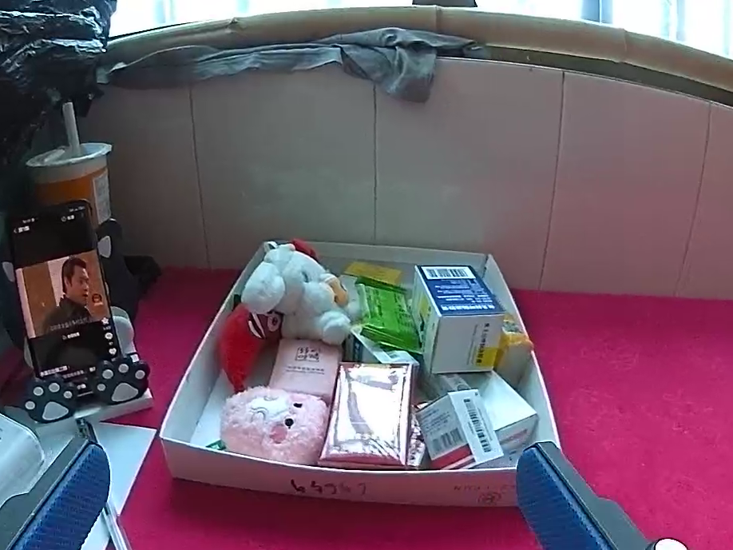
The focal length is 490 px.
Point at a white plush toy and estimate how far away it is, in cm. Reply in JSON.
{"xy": [288, 283], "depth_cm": 38.3}
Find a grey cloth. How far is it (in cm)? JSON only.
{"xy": [395, 59], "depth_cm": 42.8}
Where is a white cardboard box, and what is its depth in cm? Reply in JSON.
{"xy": [191, 424], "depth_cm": 34.2}
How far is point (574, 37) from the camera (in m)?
0.413
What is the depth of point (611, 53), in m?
0.412
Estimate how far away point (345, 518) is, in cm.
28.5
